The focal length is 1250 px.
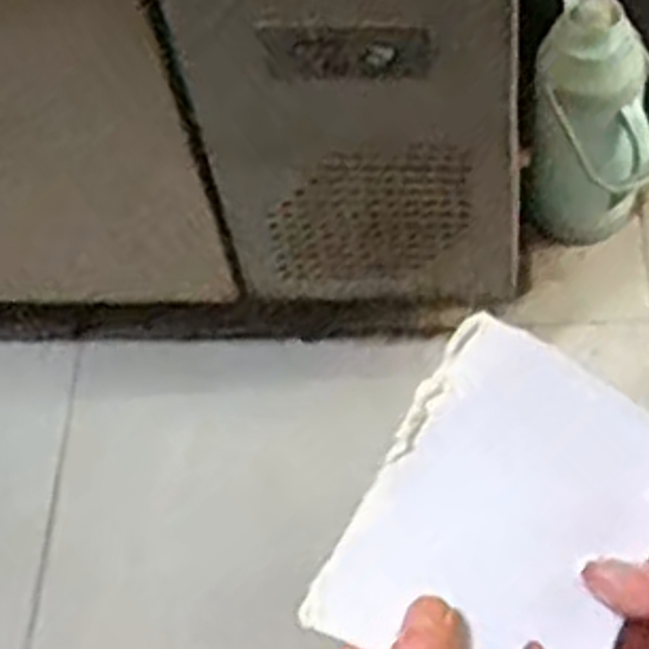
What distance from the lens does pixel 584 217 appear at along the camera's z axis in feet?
5.618

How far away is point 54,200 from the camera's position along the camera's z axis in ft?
5.044

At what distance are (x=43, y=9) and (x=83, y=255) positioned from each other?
39.6 cm

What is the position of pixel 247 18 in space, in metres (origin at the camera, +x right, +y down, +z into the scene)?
(-0.073, -0.298, 1.260)

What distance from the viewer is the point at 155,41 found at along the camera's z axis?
1.271 metres

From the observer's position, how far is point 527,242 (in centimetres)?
173.0

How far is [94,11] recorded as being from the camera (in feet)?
4.147

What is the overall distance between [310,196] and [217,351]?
0.400 meters

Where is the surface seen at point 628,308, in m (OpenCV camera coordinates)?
(0.425, -0.023, 1.719)

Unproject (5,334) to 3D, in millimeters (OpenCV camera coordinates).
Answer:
(-456, 16, 1885)

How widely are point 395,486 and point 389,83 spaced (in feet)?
3.051

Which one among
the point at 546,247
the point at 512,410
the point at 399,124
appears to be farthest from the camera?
the point at 546,247

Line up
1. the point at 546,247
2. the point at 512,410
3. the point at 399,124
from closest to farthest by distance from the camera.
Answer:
the point at 512,410, the point at 399,124, the point at 546,247

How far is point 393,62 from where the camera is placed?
1.263 meters

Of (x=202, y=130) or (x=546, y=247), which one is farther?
(x=546, y=247)

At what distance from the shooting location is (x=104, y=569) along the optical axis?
68.53 inches

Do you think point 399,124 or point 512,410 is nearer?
point 512,410

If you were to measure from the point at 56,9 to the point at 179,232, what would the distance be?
32.8 centimetres

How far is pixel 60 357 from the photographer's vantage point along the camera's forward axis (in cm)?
184.9

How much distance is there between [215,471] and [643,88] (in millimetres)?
776

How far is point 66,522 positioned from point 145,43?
2.398 ft

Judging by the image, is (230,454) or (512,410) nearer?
(512,410)

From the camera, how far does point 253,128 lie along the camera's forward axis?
1.368 metres
